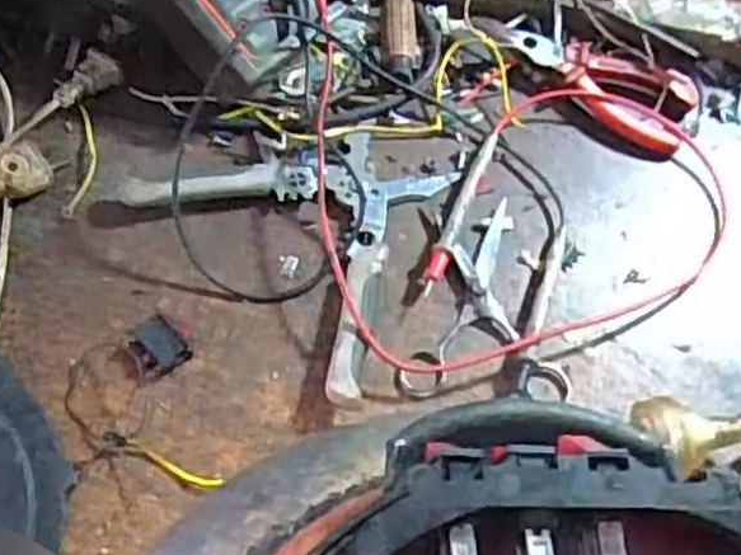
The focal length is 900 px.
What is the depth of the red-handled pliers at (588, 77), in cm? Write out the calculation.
Edges: (474, 18), (691, 115)
Actual span across the line of sight ≈ 14.7 cm
Span in the image = √((691 - 474)² + (115 - 18)²) = 238 px
Depth = focal length × actual span / span in the image = 900 × 14.7 / 238 = 55.6 cm
